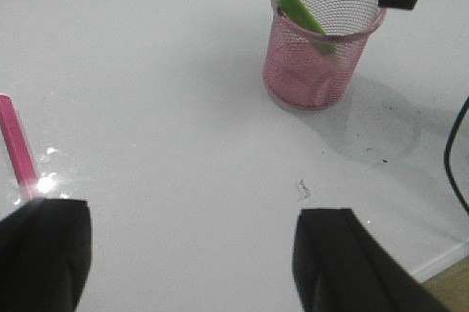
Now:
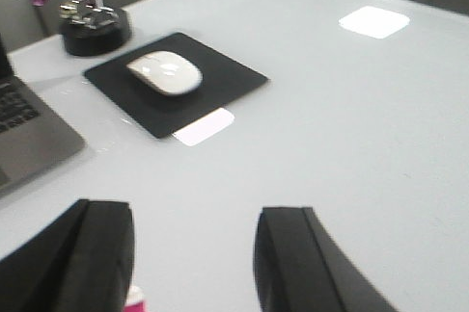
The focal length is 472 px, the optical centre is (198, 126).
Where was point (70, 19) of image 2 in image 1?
out of view
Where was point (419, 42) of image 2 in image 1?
out of view
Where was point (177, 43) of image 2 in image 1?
out of view
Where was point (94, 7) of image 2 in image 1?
out of view
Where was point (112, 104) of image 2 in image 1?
out of view
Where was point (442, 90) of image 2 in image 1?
out of view
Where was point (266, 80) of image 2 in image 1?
out of view
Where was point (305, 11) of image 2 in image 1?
out of view
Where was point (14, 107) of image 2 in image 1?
out of view
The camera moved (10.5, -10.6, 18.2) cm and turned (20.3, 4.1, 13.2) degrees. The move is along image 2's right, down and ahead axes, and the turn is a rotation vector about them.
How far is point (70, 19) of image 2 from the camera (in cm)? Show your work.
Match in image 1: out of view, so can't triangulate
Depth: about 70.0 cm
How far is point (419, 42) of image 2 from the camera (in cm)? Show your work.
Match in image 1: out of view, so can't triangulate
Depth: about 61.0 cm
